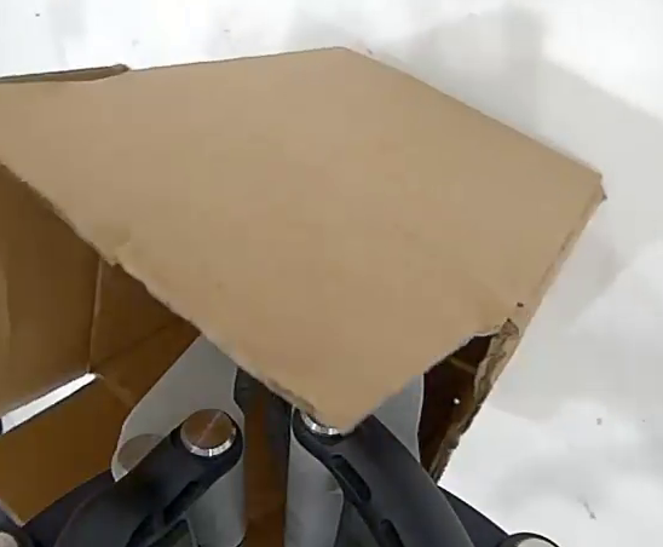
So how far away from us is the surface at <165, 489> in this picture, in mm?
~73mm
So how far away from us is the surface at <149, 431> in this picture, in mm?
~87mm
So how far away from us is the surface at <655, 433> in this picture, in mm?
~161mm
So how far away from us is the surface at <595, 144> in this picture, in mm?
~147mm
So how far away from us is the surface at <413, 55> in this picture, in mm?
~168mm
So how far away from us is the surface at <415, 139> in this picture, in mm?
~129mm
